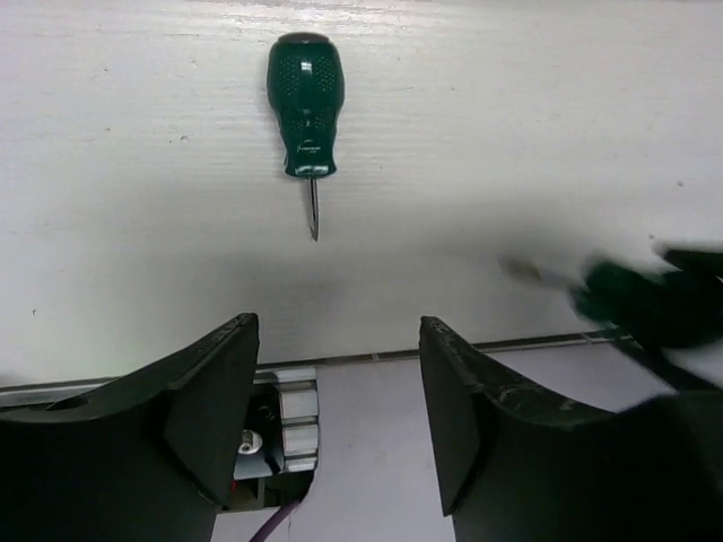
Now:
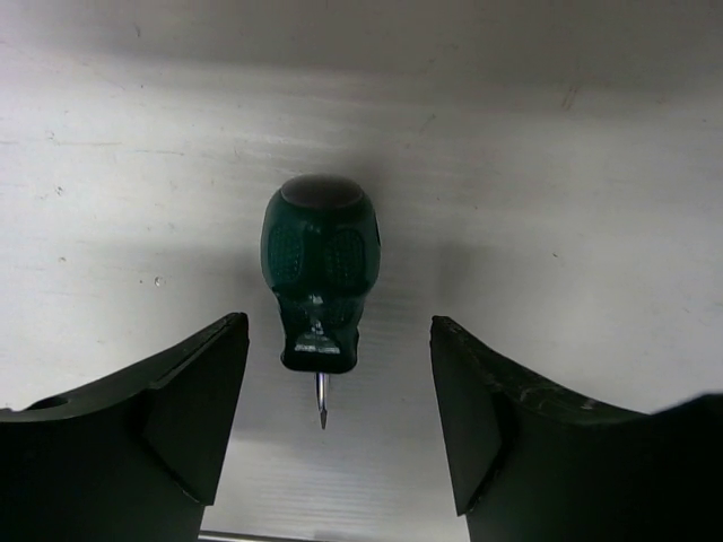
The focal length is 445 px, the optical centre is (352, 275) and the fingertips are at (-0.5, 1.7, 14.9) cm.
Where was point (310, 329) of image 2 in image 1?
[303, 138]
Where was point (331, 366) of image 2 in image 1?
[320, 168]
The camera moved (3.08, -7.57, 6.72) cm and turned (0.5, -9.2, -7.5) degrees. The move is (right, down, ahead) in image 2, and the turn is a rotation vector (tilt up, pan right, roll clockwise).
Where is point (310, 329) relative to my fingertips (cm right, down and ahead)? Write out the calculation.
In image 1: (303, 138)
Lens distortion: small
Without the rotation = (303, 138) rotated by (-0.5, 9.2, 7.5) degrees = (392, 142)
Parallax in y = 142 - 329 = -187 px
Pixels from centre = 142 - 275 = -133 px
Depth = (focal length * move down - pixels from centre * move ahead) / parallax = (445 * (-7.57) - (-133) * 6.72) / (-187) = (-3368.65 - (-893.76)) / (-187) = -2474.89 / (-187) = 13.2 cm
Right of the camera = (x - centre x) * depth / focal length = (310 - 352) * 13.2 / 445 = -1.2 cm
Down from the camera = (y - centre y) * depth / focal length = (329 - 275) * 13.2 / 445 = 1.6 cm
From the fingertips = (right, down, depth) - fingertips = (-1.2, 1.6, 13.2) - (-0.5, 1.7, 14.9) = (-0.7, -0.1, -1.7) cm
Would the fingertips close on that exact spot? maybe
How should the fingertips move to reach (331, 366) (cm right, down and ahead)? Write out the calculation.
In image 1: (320, 168)
Lens distortion: small
Without the rotation = (320, 168) rotated by (-0.5, 9.2, 7.5) degrees = (405, 173)
Parallax in y = 173 - 366 = -193 px
Pixels from centre = 173 - 275 = -102 px
Depth = (focal length * move down - pixels from centre * move ahead) / parallax = (445 * (-7.57) - (-102) * 6.72) / (-193) = (-3368.65 - (-685.44)) / (-193) = -2683.21 / (-193) = 13.9 cm
Right of the camera = (x - centre x) * depth / focal length = (331 - 352) * 13.9 / 445 = -0.7 cm
Down from the camera = (y - centre y) * depth / focal length = (366 - 275) * 13.9 / 445 = 2.8 cm
From the fingertips = (right, down, depth) - fingertips = (-0.7, 2.8, 13.9) - (-0.5, 1.7, 14.9) = (-0.2, 1.1, -1.0) cm
Would the fingertips close on that exact spot? yes
